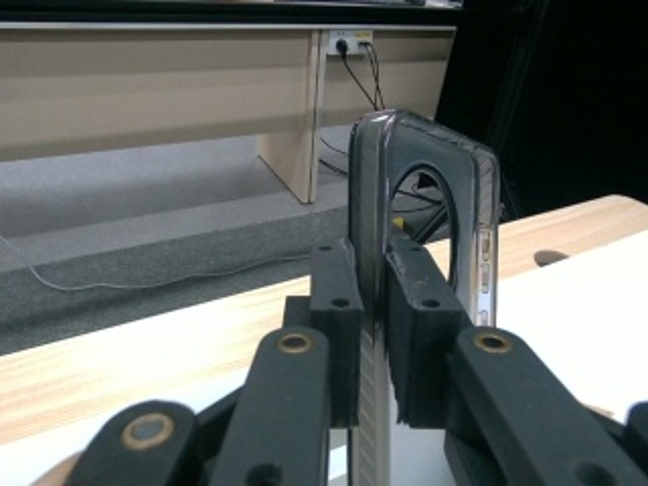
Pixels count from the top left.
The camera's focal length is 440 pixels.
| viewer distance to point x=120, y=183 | 1.93 m. |
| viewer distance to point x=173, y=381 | 0.32 m. |
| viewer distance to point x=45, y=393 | 0.30 m. |
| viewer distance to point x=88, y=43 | 1.23 m. |
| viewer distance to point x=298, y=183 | 1.85 m. |
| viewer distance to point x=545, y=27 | 1.21 m. |
